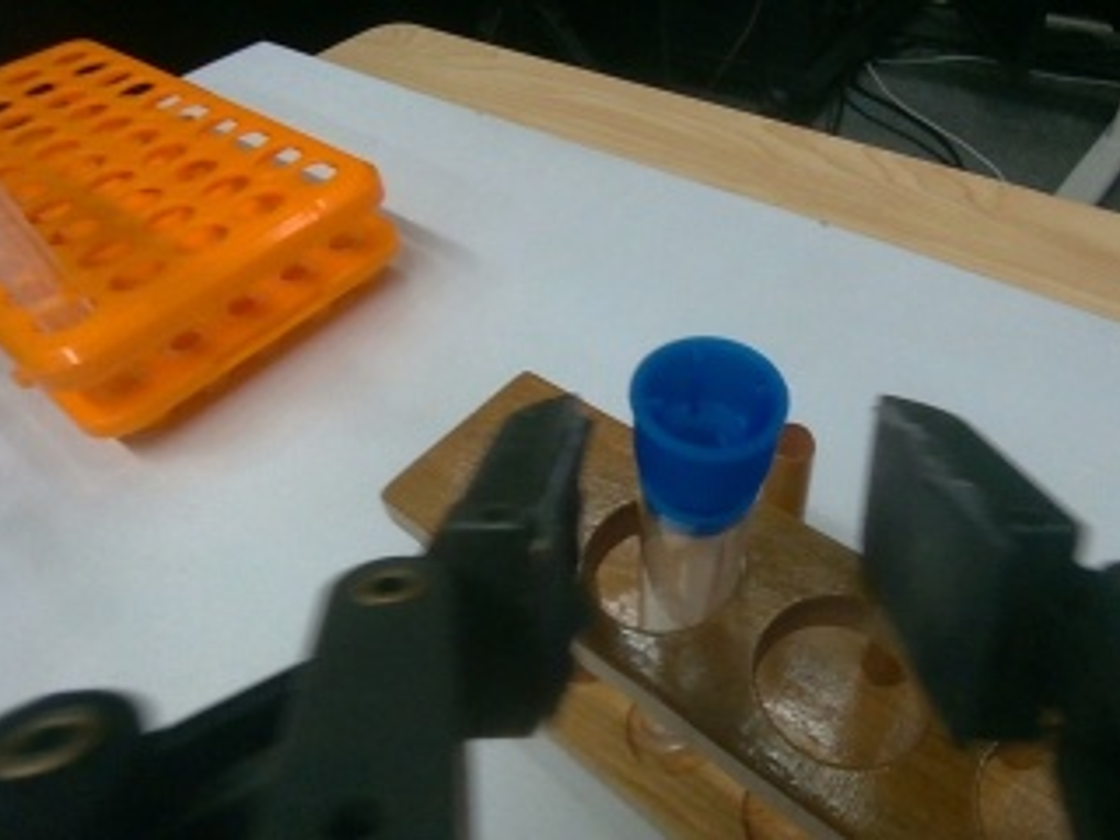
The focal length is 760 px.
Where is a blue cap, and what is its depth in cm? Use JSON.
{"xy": [708, 397], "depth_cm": 8.2}
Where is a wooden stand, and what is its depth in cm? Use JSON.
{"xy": [768, 719], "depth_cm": 9.5}
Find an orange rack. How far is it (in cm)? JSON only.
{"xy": [211, 222], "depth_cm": 25.6}
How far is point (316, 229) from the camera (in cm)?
25.8
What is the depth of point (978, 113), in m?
1.58
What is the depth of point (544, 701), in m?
0.08
